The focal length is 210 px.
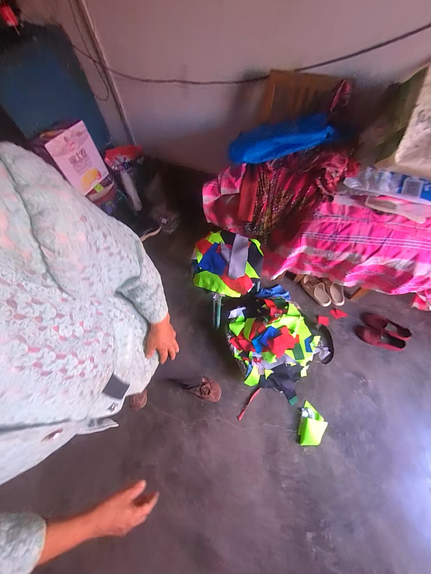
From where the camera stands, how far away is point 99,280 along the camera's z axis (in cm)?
23.7

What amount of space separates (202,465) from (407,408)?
100.7 cm

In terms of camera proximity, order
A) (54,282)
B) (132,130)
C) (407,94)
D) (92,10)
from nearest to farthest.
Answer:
(54,282) → (407,94) → (92,10) → (132,130)

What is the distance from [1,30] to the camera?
92.3 centimetres

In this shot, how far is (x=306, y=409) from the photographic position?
1.041 metres

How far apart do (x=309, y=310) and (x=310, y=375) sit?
351 mm

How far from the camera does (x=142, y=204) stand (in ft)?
5.110

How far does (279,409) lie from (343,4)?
137.8cm

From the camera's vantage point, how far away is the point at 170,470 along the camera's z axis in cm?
98.2

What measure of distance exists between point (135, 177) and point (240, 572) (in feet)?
6.917

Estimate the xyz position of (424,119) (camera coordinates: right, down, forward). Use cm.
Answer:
(65.3, -52.4, 66.5)

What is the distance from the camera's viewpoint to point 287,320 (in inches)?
43.01

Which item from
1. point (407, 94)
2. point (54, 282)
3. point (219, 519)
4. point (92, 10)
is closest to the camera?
point (54, 282)

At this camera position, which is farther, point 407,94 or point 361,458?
point 361,458

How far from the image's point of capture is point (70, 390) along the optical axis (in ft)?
0.778

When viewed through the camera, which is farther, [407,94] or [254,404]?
[254,404]

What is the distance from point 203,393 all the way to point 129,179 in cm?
145.2

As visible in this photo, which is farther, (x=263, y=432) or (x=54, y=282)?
(x=263, y=432)

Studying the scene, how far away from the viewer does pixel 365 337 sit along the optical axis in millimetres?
1148

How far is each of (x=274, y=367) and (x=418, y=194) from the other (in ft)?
2.904

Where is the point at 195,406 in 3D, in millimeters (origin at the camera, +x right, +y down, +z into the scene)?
(-102, 607, 1077)

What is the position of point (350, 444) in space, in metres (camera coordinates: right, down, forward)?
(0.615, 0.721, 0.973)

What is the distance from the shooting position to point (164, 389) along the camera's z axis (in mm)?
1098
